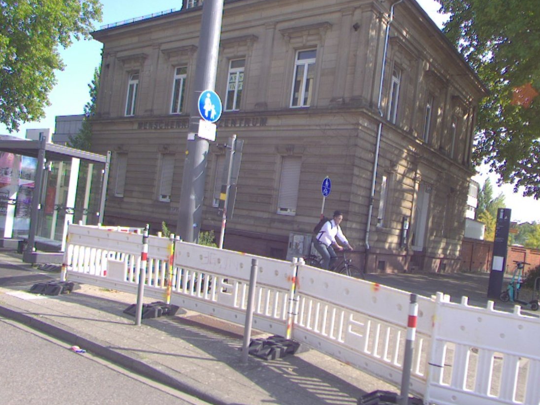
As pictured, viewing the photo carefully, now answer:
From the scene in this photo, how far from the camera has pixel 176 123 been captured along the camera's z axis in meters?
22.1

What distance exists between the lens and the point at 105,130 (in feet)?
84.0

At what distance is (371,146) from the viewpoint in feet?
56.3

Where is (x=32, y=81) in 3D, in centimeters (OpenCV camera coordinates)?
(-1299, -638, 2806)

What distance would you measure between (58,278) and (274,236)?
9.58 meters

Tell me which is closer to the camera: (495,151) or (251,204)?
(251,204)

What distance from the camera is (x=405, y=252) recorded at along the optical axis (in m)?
20.0

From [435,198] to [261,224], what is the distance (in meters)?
8.94

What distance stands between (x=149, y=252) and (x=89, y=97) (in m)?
44.6

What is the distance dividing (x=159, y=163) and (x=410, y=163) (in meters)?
11.2

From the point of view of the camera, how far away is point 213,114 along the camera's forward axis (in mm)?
9793

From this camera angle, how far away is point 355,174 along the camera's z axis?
16.4 metres

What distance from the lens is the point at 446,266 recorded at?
2436 cm

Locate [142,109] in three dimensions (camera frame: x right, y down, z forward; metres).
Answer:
(-6.05, -4.27, 24.09)

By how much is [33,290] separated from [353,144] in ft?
37.3

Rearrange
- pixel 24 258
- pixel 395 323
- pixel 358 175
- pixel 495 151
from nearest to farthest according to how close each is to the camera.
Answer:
pixel 395 323 → pixel 24 258 → pixel 358 175 → pixel 495 151

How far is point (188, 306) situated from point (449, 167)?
19524 mm

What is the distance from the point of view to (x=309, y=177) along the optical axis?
1740cm

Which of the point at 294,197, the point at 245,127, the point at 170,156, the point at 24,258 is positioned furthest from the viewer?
the point at 170,156

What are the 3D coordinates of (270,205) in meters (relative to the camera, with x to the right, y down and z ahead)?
(0.02, 0.11, 18.40)

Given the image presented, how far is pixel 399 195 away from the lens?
63.4 feet

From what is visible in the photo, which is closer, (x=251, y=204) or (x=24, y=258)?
(x=24, y=258)

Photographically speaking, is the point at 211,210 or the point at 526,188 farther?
the point at 526,188
